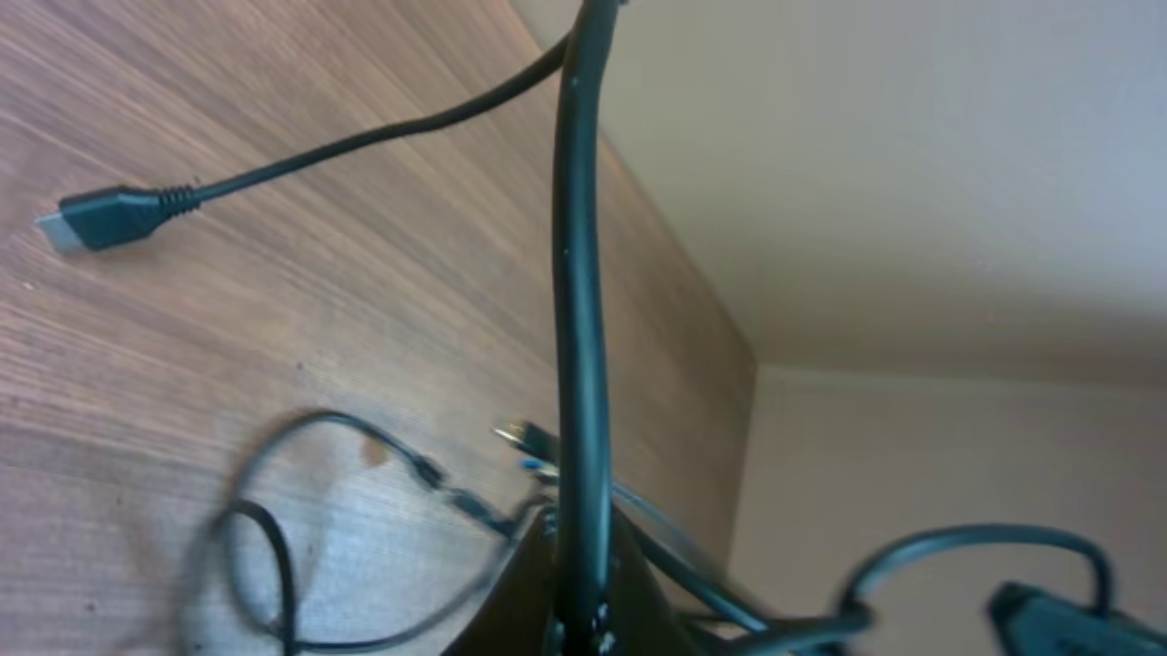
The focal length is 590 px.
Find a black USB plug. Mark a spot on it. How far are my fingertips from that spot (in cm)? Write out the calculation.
Where the fingertips would meet: at (578, 538), depth ≈ 9.5 cm
Black USB plug: at (106, 217), depth ≈ 23.2 cm
Ahead = object depth − fingertip depth = 23.2 − 9.5 = 13.7 cm
Right of the fingertips ≈ -18.9 cm
Down from the fingertips ≈ -7.8 cm
Straight-line distance = √(ahead² + right² + down²) = √(13.7² + (-18.9)² + (-7.8)²) = 24.6 cm
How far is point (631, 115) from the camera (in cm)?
55.0
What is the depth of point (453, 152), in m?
0.410
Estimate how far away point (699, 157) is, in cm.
58.0
